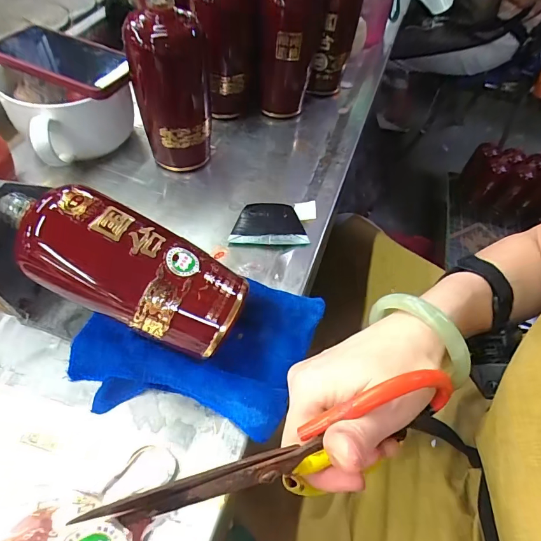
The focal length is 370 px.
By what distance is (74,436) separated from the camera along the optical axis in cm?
30.6

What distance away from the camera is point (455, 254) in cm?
130.1

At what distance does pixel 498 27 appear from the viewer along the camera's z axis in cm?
124.6

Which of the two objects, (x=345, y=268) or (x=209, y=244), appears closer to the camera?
(x=209, y=244)

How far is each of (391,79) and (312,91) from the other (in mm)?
1312

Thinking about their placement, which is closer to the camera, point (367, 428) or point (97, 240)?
point (367, 428)

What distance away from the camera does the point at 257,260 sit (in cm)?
42.0

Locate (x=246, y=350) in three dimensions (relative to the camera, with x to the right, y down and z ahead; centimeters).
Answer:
(-2.1, 7.1, 33.4)

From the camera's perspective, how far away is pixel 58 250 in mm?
268

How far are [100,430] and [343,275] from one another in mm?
417

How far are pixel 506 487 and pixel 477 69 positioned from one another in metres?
1.64

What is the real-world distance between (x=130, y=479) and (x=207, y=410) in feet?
0.25

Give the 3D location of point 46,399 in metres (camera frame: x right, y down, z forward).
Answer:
(-0.191, 0.110, 0.319)

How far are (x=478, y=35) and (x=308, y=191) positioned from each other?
1269 mm

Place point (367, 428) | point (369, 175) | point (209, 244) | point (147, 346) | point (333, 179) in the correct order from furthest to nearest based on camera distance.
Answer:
point (369, 175)
point (333, 179)
point (209, 244)
point (147, 346)
point (367, 428)

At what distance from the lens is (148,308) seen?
0.27 meters

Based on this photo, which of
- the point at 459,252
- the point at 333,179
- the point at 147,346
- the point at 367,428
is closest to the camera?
the point at 367,428

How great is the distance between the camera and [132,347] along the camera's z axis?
0.32 metres

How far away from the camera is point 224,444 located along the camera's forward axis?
31.0 cm

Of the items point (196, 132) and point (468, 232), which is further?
point (468, 232)

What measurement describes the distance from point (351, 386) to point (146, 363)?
0.18 m

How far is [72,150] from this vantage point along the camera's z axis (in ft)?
1.49

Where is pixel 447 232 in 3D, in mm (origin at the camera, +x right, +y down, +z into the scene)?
(652, -139, 1375)
